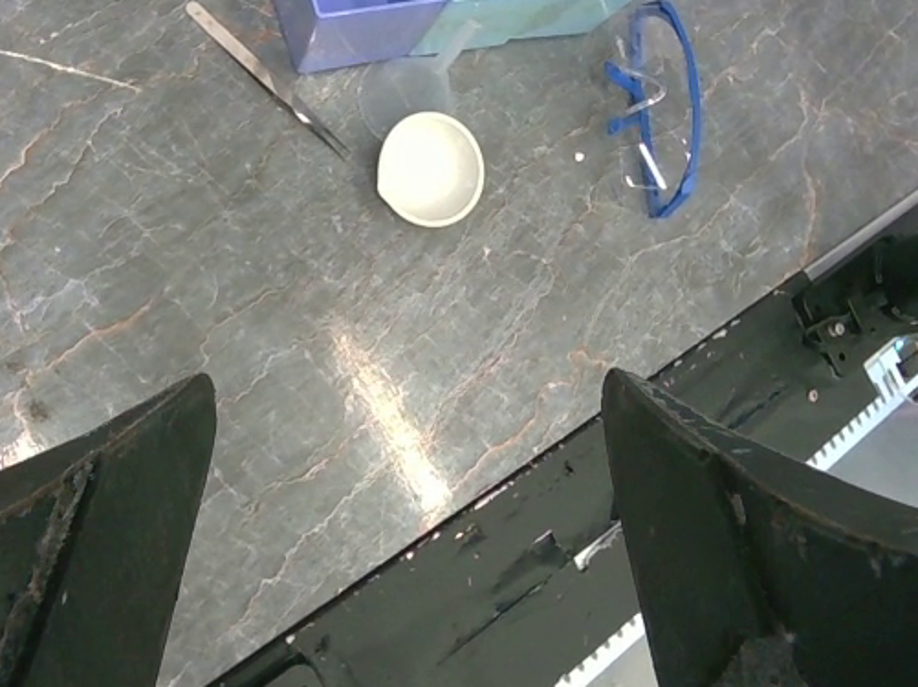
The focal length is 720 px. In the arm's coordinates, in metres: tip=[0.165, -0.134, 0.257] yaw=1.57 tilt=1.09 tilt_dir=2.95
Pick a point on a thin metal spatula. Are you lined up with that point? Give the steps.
Thin metal spatula: at (211, 26)
Going straight down, the gripper lands at: (256, 409)
Offset right in the picture: about -0.032 m
Offset up in the picture: about 0.214 m
Picture right, in the arm's axes = (cos(yaw), sin(yaw)) = (cos(1.57), sin(1.57)) = (0.001, 1.000)
Picture up, in the arm's axes = (-sin(yaw), cos(yaw)) = (-1.000, 0.001)
Move = offset right * picture right + offset up * picture up = -0.032 * (0.001, 1.000) + 0.214 * (-1.000, 0.001) = (-0.214, -0.032) m
Goal = tip + move = (0.165, -0.134) + (-0.214, -0.032) = (-0.049, -0.166) m
Length of the move = sqrt((-0.214)^2 + (-0.032)^2) = 0.216 m
Lined up (within 0.02 m)? 0.216 >= 0.02, so no
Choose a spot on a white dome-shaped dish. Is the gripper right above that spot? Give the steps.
White dome-shaped dish: at (431, 173)
Going straight down, the gripper lands at: (256, 409)
Offset right in the picture: about 0.095 m
Offset up in the picture: about 0.137 m
Picture right, in the arm's axes = (cos(yaw), sin(yaw)) = (cos(1.57), sin(1.57)) = (0.001, 1.000)
Picture up, in the arm's axes = (-sin(yaw), cos(yaw)) = (-1.000, 0.001)
Move = offset right * picture right + offset up * picture up = 0.095 * (0.001, 1.000) + 0.137 * (-1.000, 0.001) = (-0.137, 0.095) m
Goal = tip + move = (0.165, -0.134) + (-0.137, 0.095) = (0.028, -0.039) m
Length of the move = sqrt((-0.137)^2 + 0.095^2) = 0.167 m
Lined up (within 0.02 m)? 0.167 >= 0.02, so no
